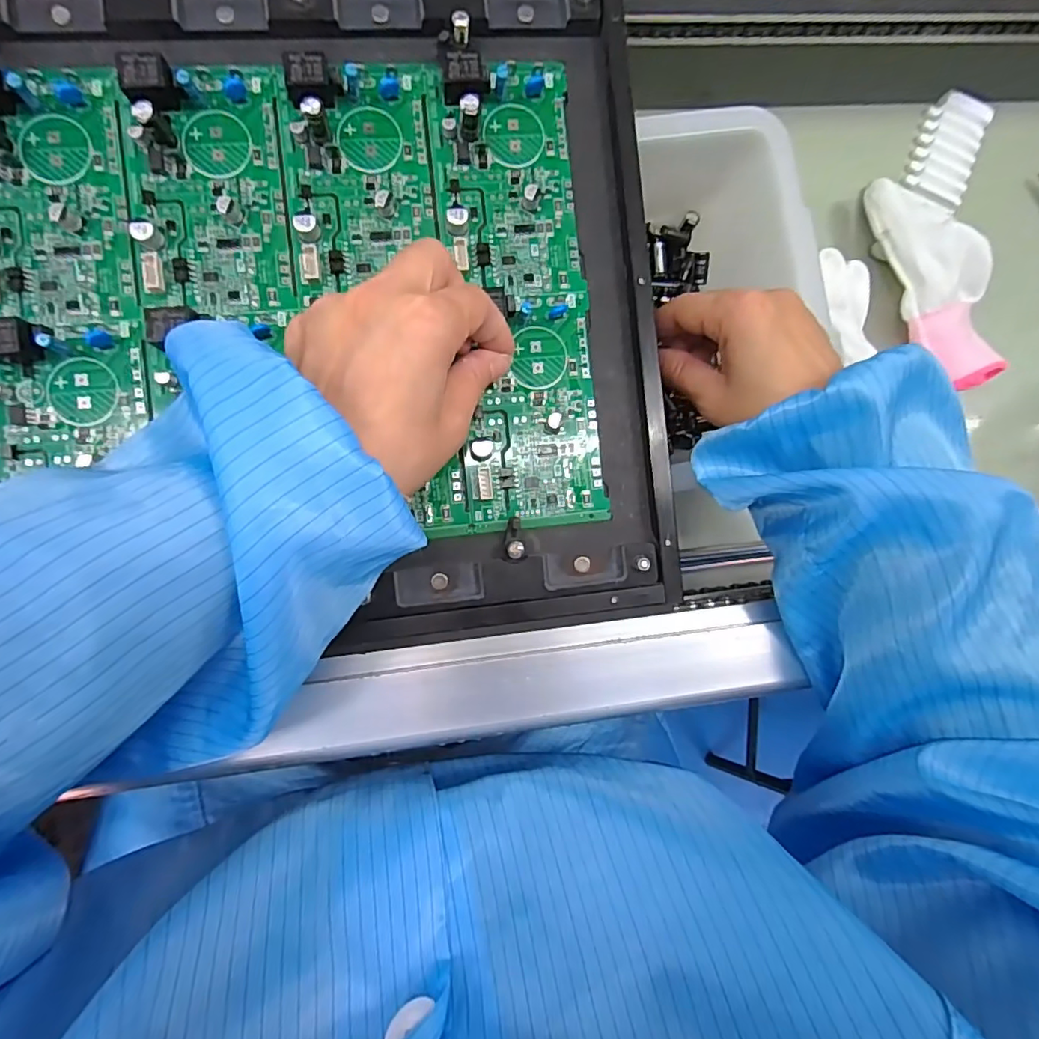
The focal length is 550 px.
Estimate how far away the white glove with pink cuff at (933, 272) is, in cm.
40.4
